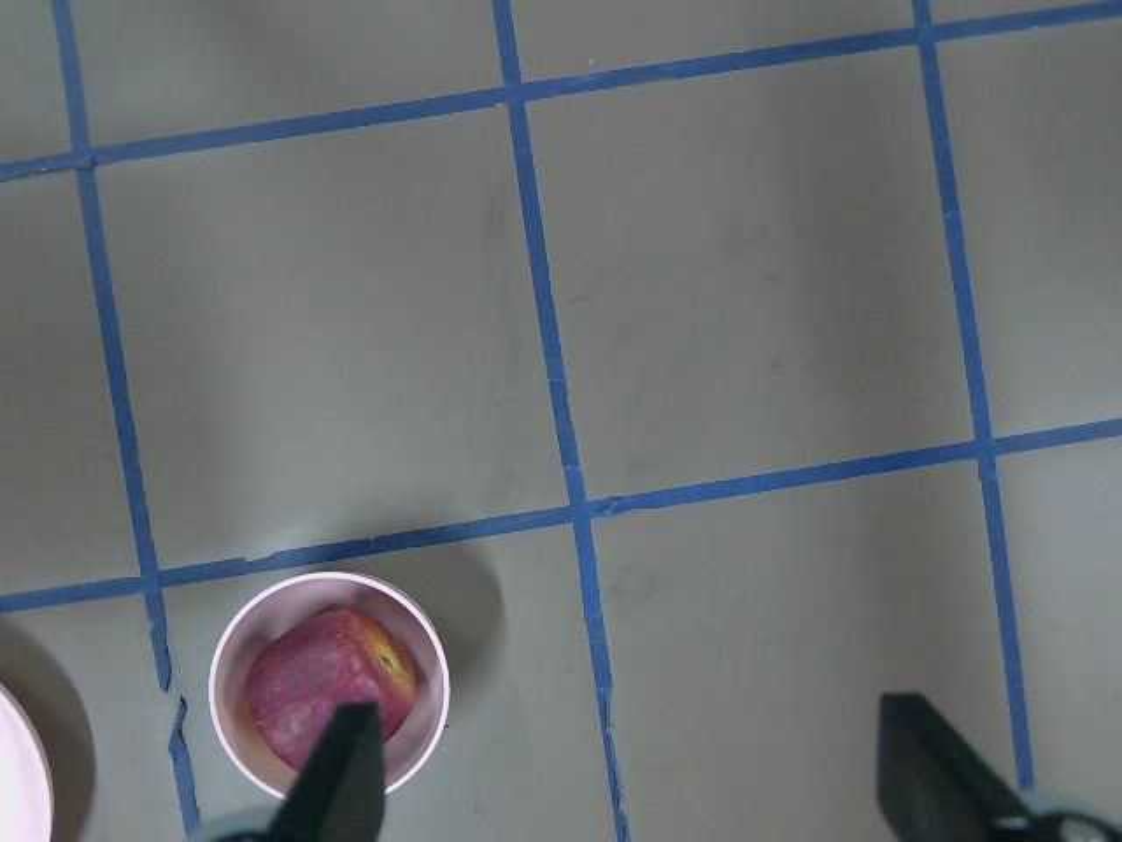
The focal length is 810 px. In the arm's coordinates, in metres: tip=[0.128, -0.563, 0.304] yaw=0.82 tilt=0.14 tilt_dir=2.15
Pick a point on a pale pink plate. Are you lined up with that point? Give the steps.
Pale pink plate: pixel (25, 779)
Going straight down, the gripper lands at: (573, 544)
Offset right in the picture ~ -0.307 m
Offset up in the picture ~ -0.122 m
Picture right, in the arm's axes = (cos(yaw), sin(yaw)) = (cos(0.82), sin(0.82)) = (0.682, 0.731)
Picture up, in the arm's axes = (-sin(yaw), cos(yaw)) = (-0.731, 0.682)
Move = offset right * picture right + offset up * picture up = -0.307 * (0.682, 0.731) + (-0.122) * (-0.731, 0.682) = (-0.120, -0.308) m
Target = tip + move = (0.128, -0.563) + (-0.120, -0.308) = (0.008, -0.871) m
Distance to move = sqrt((-0.120)**2 + (-0.308)**2) = 0.331 m
Lined up (within 0.02 m)? 0.331 >= 0.02, so no
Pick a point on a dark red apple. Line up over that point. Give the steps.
Dark red apple: pixel (337, 658)
Going straight down, the gripper lands at: (573, 544)
Offset right in the picture ~ -0.125 m
Offset up in the picture ~ -0.052 m
Picture right, in the arm's axes = (cos(yaw), sin(yaw)) = (cos(0.82), sin(0.82)) = (0.682, 0.731)
Picture up, in the arm's axes = (-sin(yaw), cos(yaw)) = (-0.731, 0.682)
Move = offset right * picture right + offset up * picture up = -0.125 * (0.682, 0.731) + (-0.052) * (-0.731, 0.682) = (-0.047, -0.127) m
Target = tip + move = (0.128, -0.563) + (-0.047, -0.127) = (0.081, -0.690) m
Distance to move = sqrt((-0.047)**2 + (-0.127)**2) = 0.135 m
Already lined up (within 0.02 m)? 0.135 >= 0.02, so no
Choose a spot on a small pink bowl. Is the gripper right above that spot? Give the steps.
Small pink bowl: pixel (283, 606)
Going straight down, the gripper lands at: (573, 544)
Offset right in the picture ~ -0.161 m
Offset up in the picture ~ -0.028 m
Picture right, in the arm's axes = (cos(yaw), sin(yaw)) = (cos(0.82), sin(0.82)) = (0.682, 0.731)
Picture up, in the arm's axes = (-sin(yaw), cos(yaw)) = (-0.731, 0.682)
Move = offset right * picture right + offset up * picture up = -0.161 * (0.682, 0.731) + (-0.028) * (-0.731, 0.682) = (-0.089, -0.137) m
Target = tip + move = (0.128, -0.563) + (-0.089, -0.137) = (0.039, -0.700) m
Distance to move = sqrt((-0.089)**2 + (-0.137)**2) = 0.163 m
Lined up (within 0.02 m)? 0.163 >= 0.02, so no
